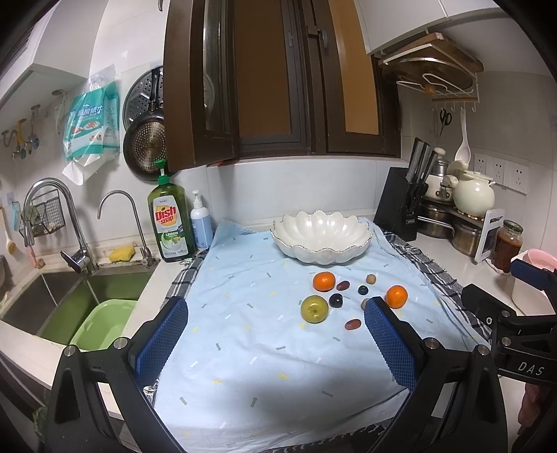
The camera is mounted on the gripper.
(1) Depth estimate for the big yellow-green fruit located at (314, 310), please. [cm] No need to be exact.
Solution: The camera is separated from the big yellow-green fruit located at (314, 310) by 34 cm.
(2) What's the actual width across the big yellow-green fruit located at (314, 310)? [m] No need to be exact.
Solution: Edge to edge, the big yellow-green fruit located at (314, 310) spans 0.05 m.
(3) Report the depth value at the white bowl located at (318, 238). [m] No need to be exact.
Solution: The white bowl located at (318, 238) appears at a camera distance of 0.66 m.
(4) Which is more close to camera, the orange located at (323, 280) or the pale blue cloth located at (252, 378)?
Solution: In this photo, of the orange located at (323, 280) and the pale blue cloth located at (252, 378), the one closer to the camera is the pale blue cloth.
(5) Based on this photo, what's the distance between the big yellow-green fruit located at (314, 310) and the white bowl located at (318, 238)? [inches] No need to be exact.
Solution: A string stretched from the big yellow-green fruit located at (314, 310) to the white bowl located at (318, 238) would measure 14 in.
